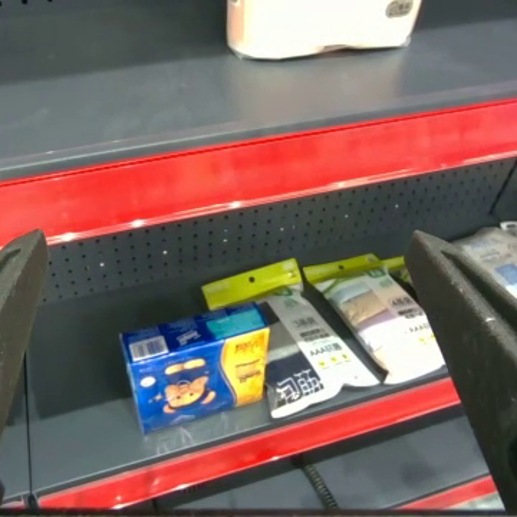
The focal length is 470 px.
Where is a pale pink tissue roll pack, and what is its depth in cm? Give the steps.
Pixel: (279, 29)
Edge pixels: (227, 30), (411, 30)
Apparent size = 411 - 227 = 184 px
True size ≈ 15.1 cm
Depth = focal length * true size / apparent size = 470 * 15.1 / 184 = 38.6 cm
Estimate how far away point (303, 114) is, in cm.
29.7
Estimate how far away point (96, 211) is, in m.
0.274
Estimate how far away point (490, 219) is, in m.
0.897
